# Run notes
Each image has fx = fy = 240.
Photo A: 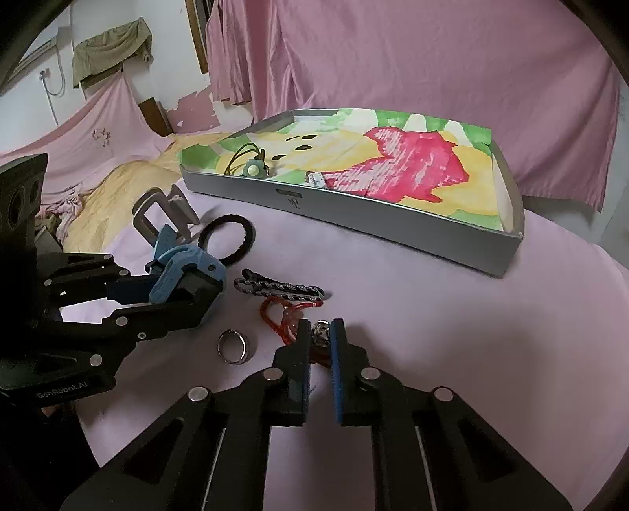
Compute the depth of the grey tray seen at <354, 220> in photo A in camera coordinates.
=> about 167 mm
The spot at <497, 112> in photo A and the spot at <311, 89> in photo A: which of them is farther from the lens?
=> the spot at <311, 89> in photo A
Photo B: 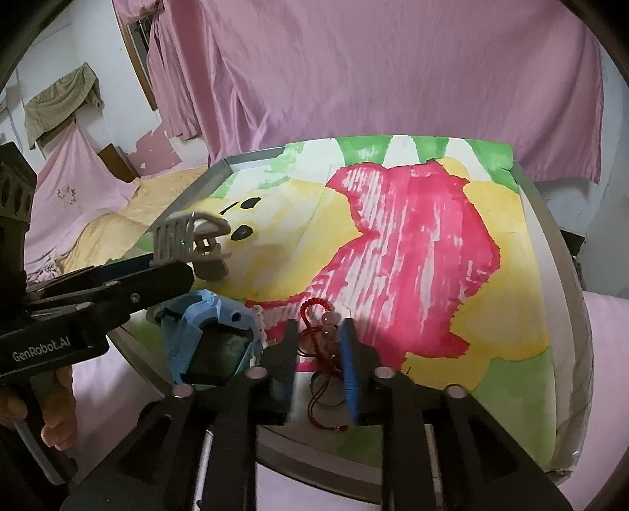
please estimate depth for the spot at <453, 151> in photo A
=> about 251 mm
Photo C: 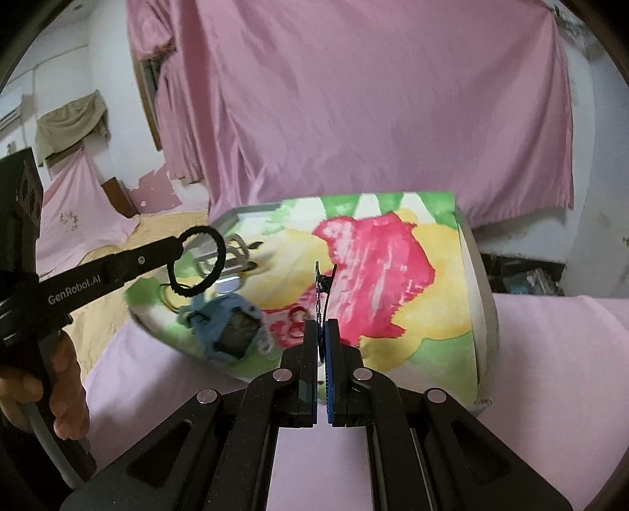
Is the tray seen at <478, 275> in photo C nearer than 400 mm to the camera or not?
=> yes
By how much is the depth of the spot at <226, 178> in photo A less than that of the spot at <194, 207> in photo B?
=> 60 mm
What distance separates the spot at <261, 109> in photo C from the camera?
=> about 765 mm
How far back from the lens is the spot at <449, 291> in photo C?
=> about 195 mm
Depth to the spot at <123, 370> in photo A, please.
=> about 125 mm
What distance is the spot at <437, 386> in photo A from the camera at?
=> about 105 mm
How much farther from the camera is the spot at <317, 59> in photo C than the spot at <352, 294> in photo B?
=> 480 mm
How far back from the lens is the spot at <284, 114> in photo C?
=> about 769 mm
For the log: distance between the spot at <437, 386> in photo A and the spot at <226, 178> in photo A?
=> about 228 mm
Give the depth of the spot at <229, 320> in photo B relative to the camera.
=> about 106 mm
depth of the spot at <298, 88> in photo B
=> about 636 mm
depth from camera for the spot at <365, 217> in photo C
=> about 302 mm
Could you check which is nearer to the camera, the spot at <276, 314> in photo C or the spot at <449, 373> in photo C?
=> the spot at <449, 373> in photo C
